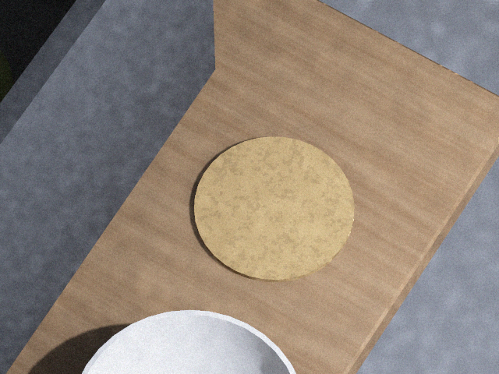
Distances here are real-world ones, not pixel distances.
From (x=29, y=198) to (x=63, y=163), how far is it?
3.4 cm

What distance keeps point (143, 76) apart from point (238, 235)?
0.414 feet

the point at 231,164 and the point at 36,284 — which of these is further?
the point at 231,164

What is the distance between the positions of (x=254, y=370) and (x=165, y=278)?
8.9 centimetres

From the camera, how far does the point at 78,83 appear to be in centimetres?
102.9

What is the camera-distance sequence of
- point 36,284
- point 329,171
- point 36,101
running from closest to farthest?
1. point 36,101
2. point 36,284
3. point 329,171

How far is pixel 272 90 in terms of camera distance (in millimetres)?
1237

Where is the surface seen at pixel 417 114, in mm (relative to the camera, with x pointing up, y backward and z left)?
(46, -1229, -106)

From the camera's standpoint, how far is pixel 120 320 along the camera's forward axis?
116.4 centimetres

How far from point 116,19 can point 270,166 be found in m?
0.206

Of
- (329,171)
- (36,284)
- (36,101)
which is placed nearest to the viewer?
(36,101)

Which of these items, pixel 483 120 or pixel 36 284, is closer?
pixel 36 284

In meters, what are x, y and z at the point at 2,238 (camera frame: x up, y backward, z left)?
(-0.028, -1.036, 0.131)

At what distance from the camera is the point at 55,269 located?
44.92 inches

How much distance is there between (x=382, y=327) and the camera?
3.868 feet

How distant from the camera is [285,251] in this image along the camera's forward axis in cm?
118.0

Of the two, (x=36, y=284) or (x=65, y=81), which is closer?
(x=65, y=81)

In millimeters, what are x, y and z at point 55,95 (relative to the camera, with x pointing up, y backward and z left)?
(47, -1007, 100)

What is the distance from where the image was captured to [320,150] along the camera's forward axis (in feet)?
3.977

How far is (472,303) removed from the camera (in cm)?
198.8

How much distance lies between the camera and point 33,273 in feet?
3.635

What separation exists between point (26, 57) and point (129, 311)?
0.622ft

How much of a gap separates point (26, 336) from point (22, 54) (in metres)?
0.198
